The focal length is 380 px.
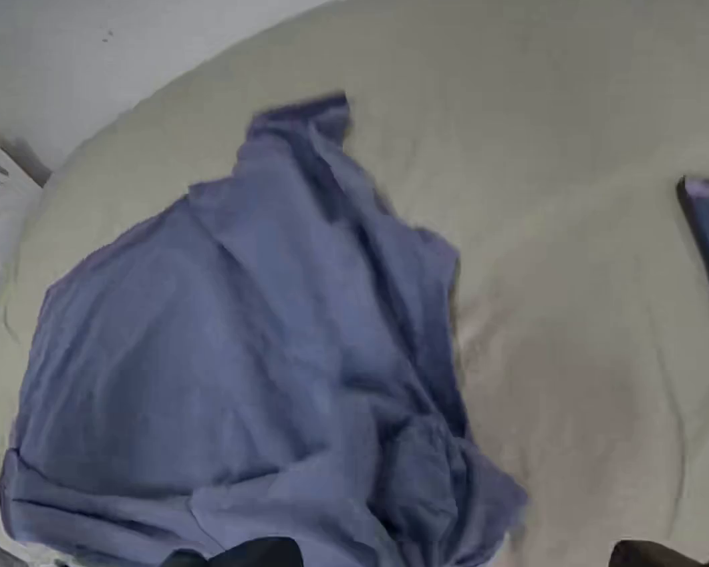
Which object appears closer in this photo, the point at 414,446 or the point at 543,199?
the point at 414,446

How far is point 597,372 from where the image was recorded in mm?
177

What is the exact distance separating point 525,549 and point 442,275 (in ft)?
0.562

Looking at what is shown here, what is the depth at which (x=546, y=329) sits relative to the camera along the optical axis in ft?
0.665

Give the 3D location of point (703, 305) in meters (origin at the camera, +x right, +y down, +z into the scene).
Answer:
(0.217, 0.001, 0.170)

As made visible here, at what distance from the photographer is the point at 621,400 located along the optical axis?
164mm

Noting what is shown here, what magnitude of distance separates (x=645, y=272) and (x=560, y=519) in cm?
16.7

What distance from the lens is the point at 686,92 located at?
0.878ft

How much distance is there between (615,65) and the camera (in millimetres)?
321

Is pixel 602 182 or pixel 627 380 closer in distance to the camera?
pixel 627 380

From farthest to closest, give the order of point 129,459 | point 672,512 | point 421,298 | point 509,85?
point 509,85, point 129,459, point 421,298, point 672,512

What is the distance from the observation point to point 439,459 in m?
0.175

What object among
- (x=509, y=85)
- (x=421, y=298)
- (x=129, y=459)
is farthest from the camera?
(x=509, y=85)

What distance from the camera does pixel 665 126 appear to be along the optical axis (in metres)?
0.254

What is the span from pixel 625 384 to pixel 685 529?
9.3cm

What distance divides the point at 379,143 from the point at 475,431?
10.98 inches

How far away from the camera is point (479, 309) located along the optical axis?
227 millimetres

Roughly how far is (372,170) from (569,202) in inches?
6.71

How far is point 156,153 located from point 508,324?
0.642 meters

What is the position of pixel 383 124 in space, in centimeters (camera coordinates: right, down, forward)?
(2.2, -16.3, 37.4)

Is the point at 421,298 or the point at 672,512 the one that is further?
the point at 421,298

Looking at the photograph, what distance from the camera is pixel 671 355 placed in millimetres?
164

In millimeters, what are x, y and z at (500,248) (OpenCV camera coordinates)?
(97, -26, 245)
